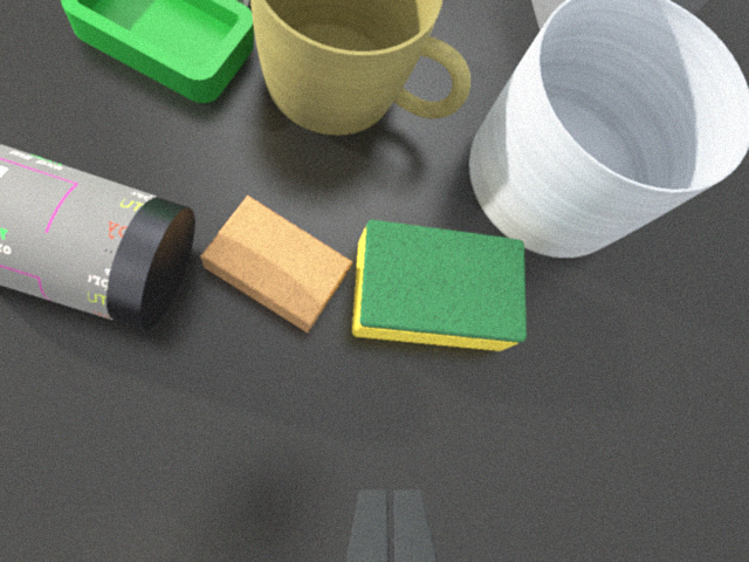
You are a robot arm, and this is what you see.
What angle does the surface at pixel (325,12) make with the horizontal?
Approximately 80 degrees.

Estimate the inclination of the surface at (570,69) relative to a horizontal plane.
Approximately 89 degrees.

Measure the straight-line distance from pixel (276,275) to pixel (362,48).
Approximately 17.2 centimetres.

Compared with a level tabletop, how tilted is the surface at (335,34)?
Approximately 0 degrees.

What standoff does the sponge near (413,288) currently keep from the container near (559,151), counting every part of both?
Approximately 1.5 centimetres.

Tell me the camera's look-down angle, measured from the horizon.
Approximately 70 degrees.

